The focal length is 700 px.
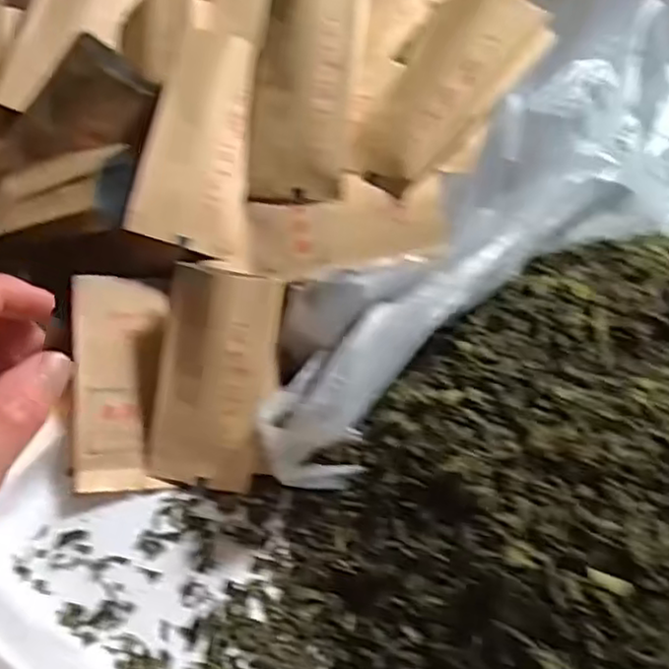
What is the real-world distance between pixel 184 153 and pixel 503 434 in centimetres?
20.6

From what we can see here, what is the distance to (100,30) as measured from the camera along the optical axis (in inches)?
16.19

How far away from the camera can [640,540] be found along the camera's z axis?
253 millimetres

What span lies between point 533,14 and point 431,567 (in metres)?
0.260

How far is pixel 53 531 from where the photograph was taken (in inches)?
13.43

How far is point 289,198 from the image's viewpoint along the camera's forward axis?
35.4 centimetres

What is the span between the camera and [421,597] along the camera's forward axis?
290 mm

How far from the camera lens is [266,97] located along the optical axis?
1.169ft

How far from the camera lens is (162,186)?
0.345 meters

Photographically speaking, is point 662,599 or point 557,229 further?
point 557,229

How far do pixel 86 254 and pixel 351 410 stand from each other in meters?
0.161

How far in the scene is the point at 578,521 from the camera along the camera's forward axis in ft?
0.869

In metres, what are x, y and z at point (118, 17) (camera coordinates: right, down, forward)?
(-0.131, -0.192, 0.419)

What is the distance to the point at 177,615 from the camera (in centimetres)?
32.2

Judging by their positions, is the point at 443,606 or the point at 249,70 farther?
the point at 249,70

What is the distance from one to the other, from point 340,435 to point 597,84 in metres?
0.218

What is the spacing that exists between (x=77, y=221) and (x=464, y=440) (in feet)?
0.700

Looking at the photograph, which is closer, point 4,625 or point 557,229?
point 4,625

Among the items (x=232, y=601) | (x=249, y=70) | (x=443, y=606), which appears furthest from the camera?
(x=249, y=70)

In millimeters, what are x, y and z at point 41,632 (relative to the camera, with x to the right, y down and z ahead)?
(-134, 136, 307)

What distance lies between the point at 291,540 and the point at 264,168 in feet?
0.616

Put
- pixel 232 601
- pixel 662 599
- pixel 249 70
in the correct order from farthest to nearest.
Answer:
1. pixel 249 70
2. pixel 232 601
3. pixel 662 599

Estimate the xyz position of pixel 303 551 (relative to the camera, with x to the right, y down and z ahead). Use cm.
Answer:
(-1.5, 10.6, 33.7)
